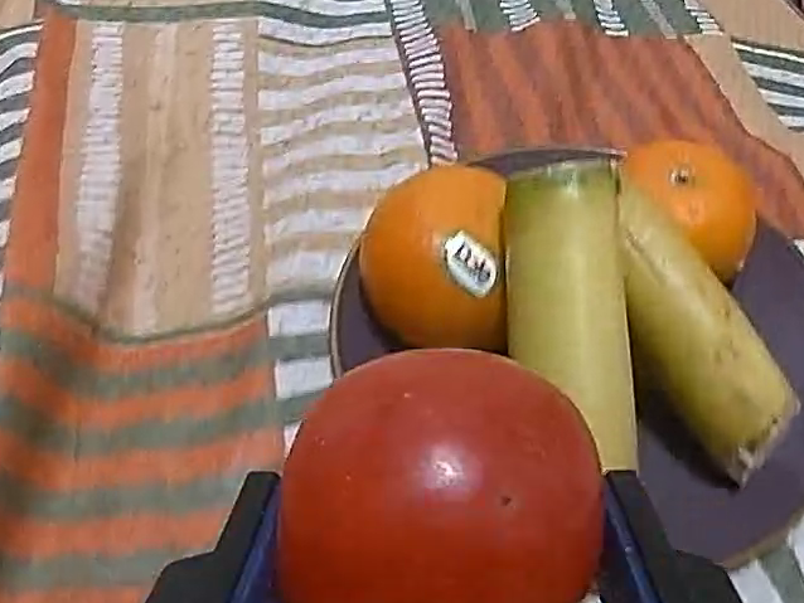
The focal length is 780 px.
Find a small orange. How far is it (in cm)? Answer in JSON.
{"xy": [700, 188], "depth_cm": 27.8}
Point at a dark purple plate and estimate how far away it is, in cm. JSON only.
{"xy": [713, 518], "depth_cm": 23.4}
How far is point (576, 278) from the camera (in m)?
0.221
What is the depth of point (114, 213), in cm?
29.1
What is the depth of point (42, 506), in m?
0.221
